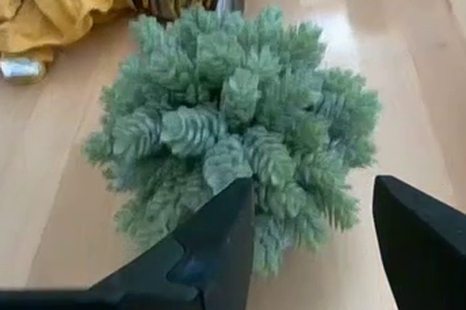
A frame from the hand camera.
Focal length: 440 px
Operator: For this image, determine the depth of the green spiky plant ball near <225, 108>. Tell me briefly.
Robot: Depth: 195 mm.
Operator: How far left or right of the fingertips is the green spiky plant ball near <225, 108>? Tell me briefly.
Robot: Probably 29 mm left.
